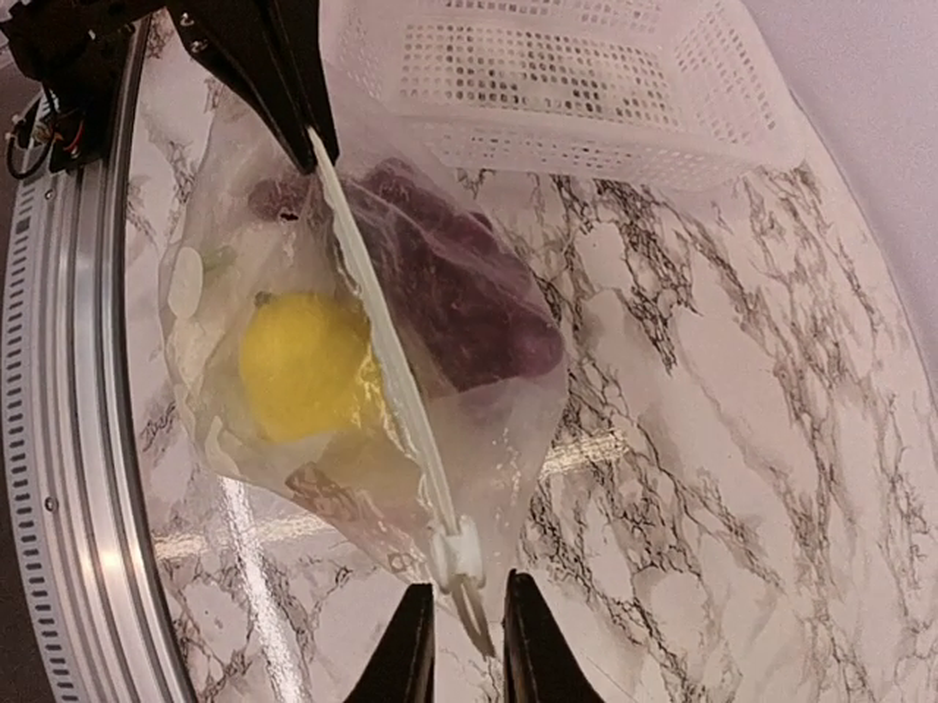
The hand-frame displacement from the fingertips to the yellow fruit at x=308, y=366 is 4.8 cm to the left, 1.3 cm up and 7.9 cm forward.
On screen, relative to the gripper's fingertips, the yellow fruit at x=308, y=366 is higher.
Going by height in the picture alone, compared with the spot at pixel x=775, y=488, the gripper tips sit lower.
